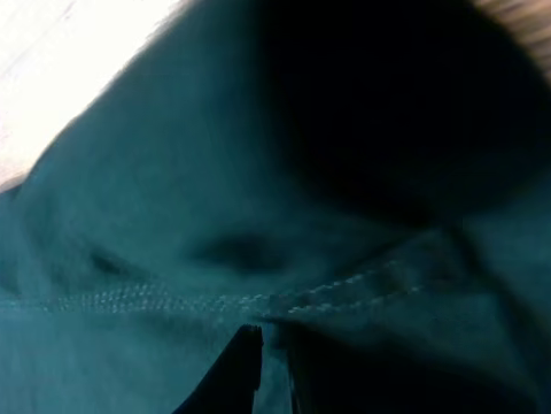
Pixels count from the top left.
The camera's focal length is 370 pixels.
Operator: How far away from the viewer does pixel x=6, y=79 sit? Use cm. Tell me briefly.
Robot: Along the camera's viewing axis, pixel x=6, y=79 is 16.5 cm out.
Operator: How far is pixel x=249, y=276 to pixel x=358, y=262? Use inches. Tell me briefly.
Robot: A straight line from pixel x=249, y=276 to pixel x=358, y=262 would be 1.3 in long.
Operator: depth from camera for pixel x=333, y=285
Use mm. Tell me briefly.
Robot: From the lens, pixel x=333, y=285 is about 90 mm away.
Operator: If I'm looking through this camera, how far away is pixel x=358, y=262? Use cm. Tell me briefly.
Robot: In camera coordinates, pixel x=358, y=262 has a depth of 8.4 cm.
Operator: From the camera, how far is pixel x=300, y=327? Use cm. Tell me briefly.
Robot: In this image, the depth of pixel x=300, y=327 is roughly 9.6 cm.
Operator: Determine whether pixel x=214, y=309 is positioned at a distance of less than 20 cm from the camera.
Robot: yep
